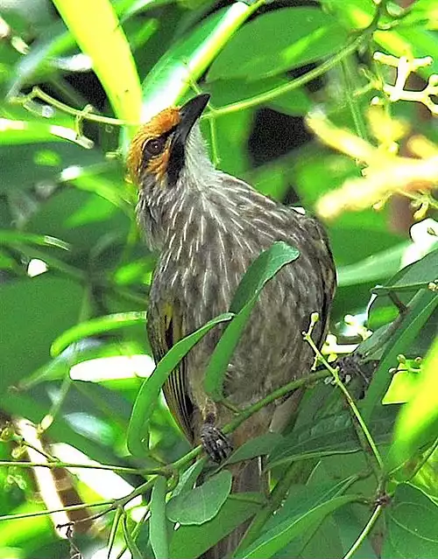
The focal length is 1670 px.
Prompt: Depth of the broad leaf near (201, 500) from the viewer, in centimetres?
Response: Somewhere near 73.0 cm.

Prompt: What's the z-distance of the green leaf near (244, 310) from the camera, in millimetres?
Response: About 730 mm.

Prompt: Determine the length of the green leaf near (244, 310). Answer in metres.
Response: I make the green leaf near (244, 310) about 0.074 m.

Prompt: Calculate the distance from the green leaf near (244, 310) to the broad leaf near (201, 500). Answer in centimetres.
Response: Around 8.5 cm, point to point.

